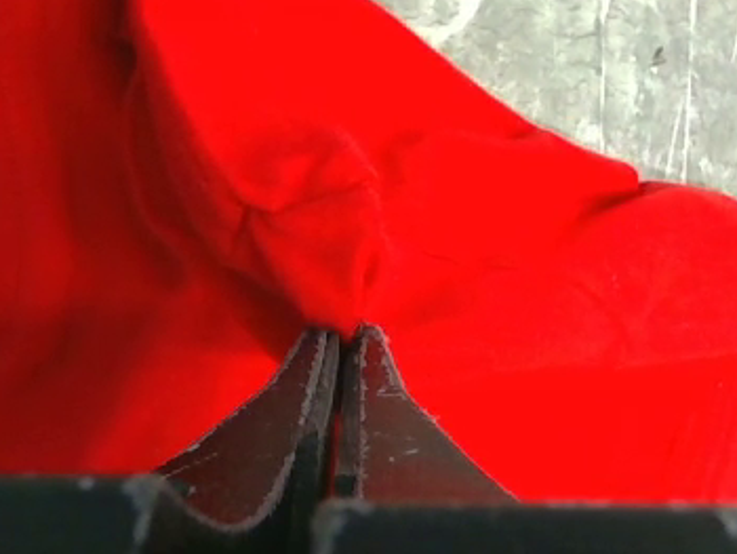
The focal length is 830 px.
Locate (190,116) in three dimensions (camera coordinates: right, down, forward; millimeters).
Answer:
(-39, -35, 180)

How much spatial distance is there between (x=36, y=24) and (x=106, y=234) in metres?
0.048

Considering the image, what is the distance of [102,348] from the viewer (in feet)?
0.601

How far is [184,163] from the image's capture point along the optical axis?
0.593ft

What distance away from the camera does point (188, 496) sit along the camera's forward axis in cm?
7.4

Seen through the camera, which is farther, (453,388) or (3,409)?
(453,388)

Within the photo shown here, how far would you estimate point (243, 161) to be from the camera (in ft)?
0.597

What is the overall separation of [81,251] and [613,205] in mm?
212

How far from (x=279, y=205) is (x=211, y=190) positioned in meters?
0.015

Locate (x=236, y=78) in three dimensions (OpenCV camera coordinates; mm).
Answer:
(-31, -47, 193)

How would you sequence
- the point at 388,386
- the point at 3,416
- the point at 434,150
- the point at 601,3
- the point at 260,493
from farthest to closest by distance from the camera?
the point at 601,3 → the point at 434,150 → the point at 3,416 → the point at 388,386 → the point at 260,493

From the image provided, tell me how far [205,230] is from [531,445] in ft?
0.638

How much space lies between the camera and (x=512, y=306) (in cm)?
26.8

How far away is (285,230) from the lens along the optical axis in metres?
0.176

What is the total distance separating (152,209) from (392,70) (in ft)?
0.321

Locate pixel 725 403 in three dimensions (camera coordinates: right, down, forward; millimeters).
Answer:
(214, 76, 492)

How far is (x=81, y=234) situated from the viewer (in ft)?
0.603

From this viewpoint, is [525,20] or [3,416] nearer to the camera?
[3,416]

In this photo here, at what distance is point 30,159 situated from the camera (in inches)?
6.99

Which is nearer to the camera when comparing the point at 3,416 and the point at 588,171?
the point at 3,416

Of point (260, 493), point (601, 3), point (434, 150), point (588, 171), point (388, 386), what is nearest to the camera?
point (260, 493)

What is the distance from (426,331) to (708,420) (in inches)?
11.74

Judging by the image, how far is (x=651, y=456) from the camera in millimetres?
417
